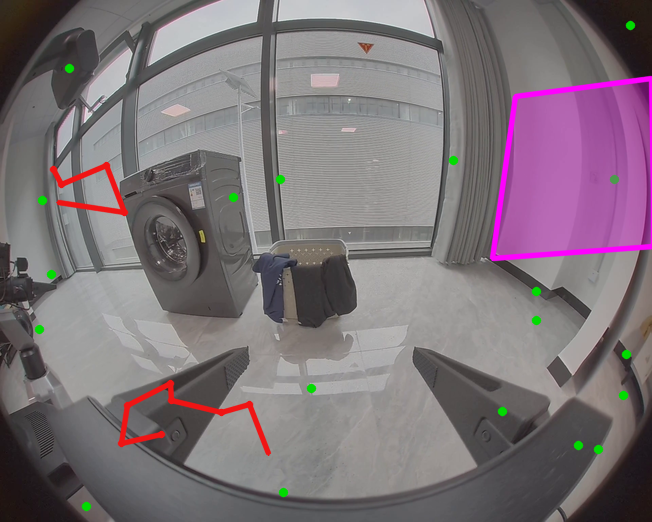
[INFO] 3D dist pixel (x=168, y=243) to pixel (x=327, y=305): 90.7 centimeters
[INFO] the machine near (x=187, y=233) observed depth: 62.6 centimeters
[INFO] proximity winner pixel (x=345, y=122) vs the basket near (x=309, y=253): the basket near (x=309, y=253)
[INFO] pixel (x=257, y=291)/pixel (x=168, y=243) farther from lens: pixel (x=257, y=291)
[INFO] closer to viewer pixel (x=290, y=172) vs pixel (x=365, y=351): pixel (x=365, y=351)
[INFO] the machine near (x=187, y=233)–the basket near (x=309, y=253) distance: 61.2 centimeters
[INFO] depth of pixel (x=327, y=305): 77.8 centimeters
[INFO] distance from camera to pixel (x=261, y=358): 67.5 centimeters
